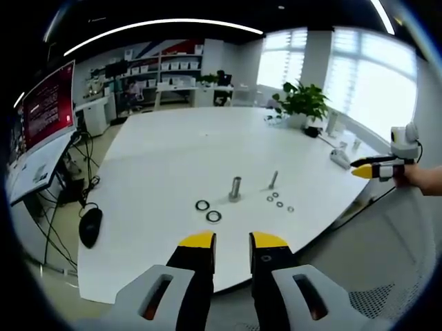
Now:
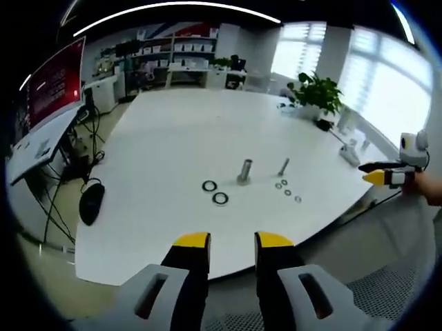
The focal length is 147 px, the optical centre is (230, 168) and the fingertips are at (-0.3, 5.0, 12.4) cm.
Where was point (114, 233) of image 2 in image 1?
[114, 254]
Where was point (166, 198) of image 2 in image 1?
[161, 219]
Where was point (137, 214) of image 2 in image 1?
[134, 235]
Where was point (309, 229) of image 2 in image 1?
[306, 238]
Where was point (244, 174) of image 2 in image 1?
[235, 191]
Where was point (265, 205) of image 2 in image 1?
[258, 218]
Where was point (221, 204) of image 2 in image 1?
[214, 222]
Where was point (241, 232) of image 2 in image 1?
[235, 246]
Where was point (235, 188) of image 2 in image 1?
[228, 205]
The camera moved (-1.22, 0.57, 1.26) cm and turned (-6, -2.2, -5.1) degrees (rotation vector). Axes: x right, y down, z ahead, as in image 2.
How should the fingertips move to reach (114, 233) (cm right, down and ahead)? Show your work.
Match in image 1: (114, 254)
Lens distortion: too large to triangulate
Estimated depth ≈ 20.2 cm
Right of the camera ≈ -23.2 cm
Down from the camera ≈ 13.0 cm
Offset = (right, down, depth) − fingertips = (-23.2, 13.0, 20.2) − (-0.3, 5.0, 12.4) = (-22.9, 8.0, 7.8) cm
Between the fingers? no
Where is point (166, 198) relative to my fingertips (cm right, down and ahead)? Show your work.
Match in image 1: (161, 219)
Lens distortion: too large to triangulate
Estimated depth ≈ 29.3 cm
Right of the camera ≈ -13.8 cm
Down from the camera ≈ 6.5 cm
Offset = (right, down, depth) − fingertips = (-13.8, 6.5, 29.3) − (-0.3, 5.0, 12.4) = (-13.5, 1.5, 16.9) cm
Between the fingers? no
